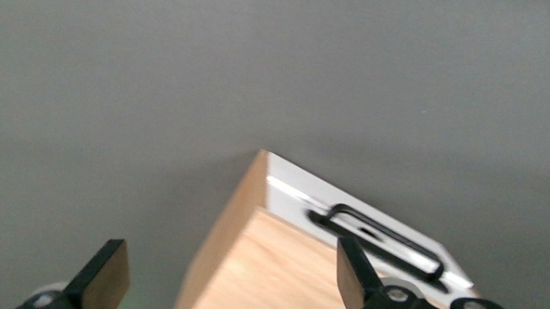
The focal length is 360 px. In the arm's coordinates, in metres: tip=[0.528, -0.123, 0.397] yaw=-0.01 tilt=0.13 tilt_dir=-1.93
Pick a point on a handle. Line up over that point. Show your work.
Handle: at (395, 237)
Spot straight below the gripper: (261, 110)
Offset right in the picture ≈ 0.164 m
Offset up in the picture ≈ -0.128 m
Picture right, in the arm's axes = (cos(yaw), sin(yaw)) = (cos(-0.01), sin(-0.01)) = (1.000, -0.010)
Picture up, in the arm's axes = (-sin(yaw), cos(yaw)) = (0.010, 1.000)
Move = offset right · picture right + offset up · picture up = 0.164 · (1.000, -0.010) + (-0.128) · (0.010, 1.000) = (0.163, -0.130) m
Goal = tip + move = (0.528, -0.123) + (0.163, -0.130) = (0.691, -0.253) m
Distance to move = √(0.163² + (-0.130)²) = 0.208 m
Lined up before the move (within 0.02 m)? 0.208 ≥ 0.02, so no
